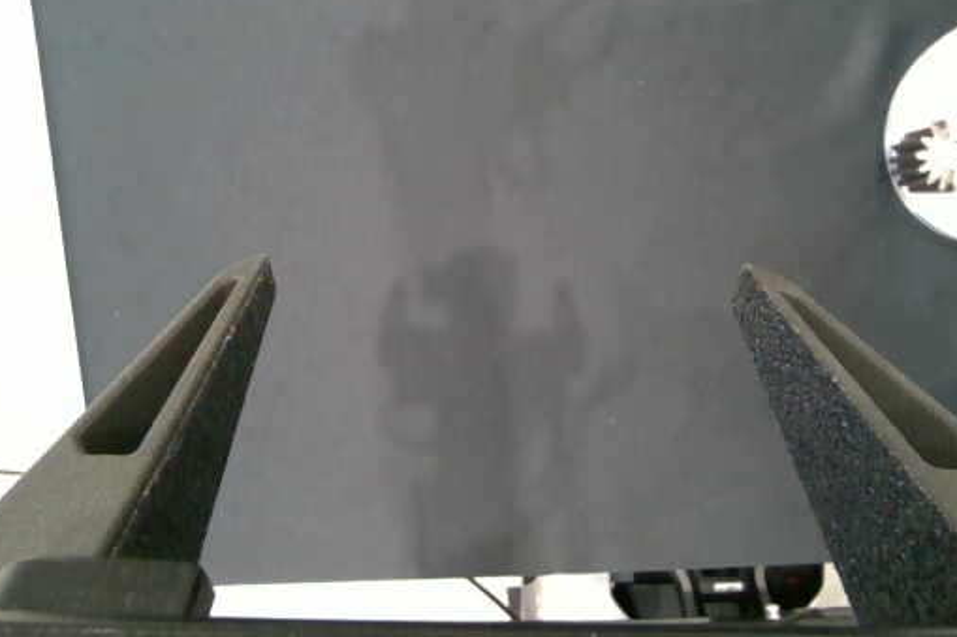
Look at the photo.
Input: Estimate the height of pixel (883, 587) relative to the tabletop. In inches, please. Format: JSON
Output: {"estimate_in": 12.7}
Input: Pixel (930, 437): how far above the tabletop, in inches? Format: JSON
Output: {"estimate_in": 12.4}
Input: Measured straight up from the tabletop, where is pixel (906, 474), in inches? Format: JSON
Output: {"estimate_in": 12.8}
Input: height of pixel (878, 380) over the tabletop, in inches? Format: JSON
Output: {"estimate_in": 12.0}
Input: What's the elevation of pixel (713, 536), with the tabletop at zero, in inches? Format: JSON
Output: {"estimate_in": 0.0}
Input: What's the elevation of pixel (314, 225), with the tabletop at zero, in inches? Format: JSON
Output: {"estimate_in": 0.0}
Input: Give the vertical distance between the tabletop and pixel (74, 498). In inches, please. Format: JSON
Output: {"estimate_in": 13.1}
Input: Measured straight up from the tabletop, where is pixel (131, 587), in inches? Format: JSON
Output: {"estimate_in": 13.4}
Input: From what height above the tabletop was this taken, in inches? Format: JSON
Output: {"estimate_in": 15.7}
